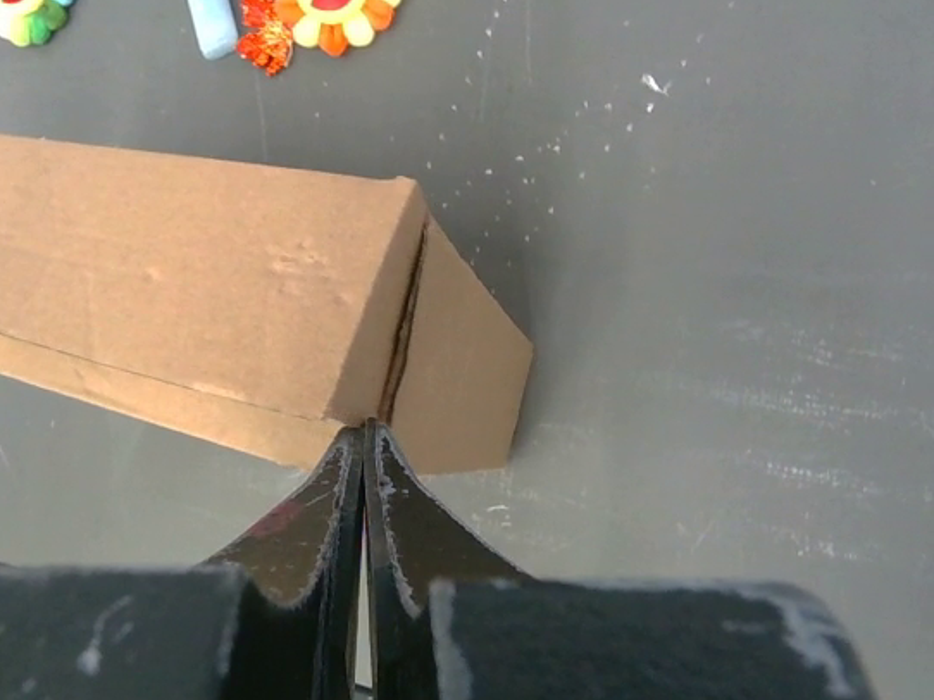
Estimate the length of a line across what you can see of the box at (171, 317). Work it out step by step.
Real span ≈ 6.8 cm
Edges: (160, 424), (190, 157)
Span in pixels = √((190 − 160)² + (424 − 157)²) = 269 px
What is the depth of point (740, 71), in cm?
28.6
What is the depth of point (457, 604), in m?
0.033
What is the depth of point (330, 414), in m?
0.136
